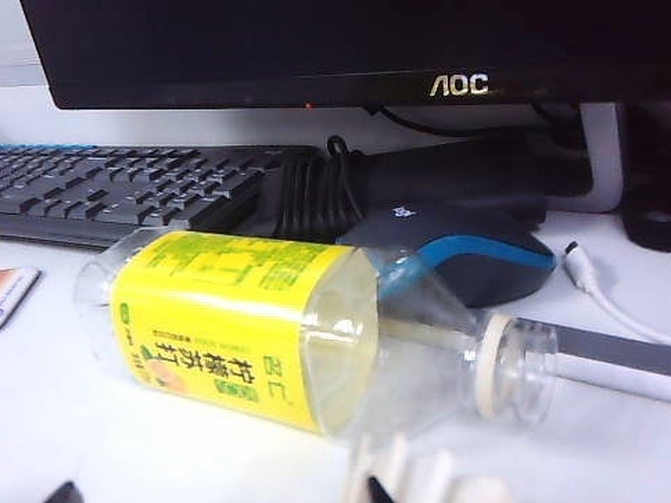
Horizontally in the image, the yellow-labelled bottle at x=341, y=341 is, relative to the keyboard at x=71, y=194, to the right.
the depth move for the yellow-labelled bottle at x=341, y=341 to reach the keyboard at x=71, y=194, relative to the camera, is farther
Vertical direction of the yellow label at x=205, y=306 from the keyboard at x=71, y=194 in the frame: down
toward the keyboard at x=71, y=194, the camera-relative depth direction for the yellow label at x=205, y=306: farther
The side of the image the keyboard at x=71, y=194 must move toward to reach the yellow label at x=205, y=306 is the right.
